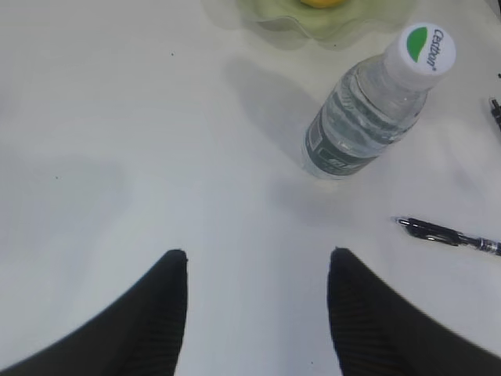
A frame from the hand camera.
A grasp on the bottle requires a jaw opening of about 5.5 cm.
In camera coordinates, the bottle has a depth of 24.0 cm.
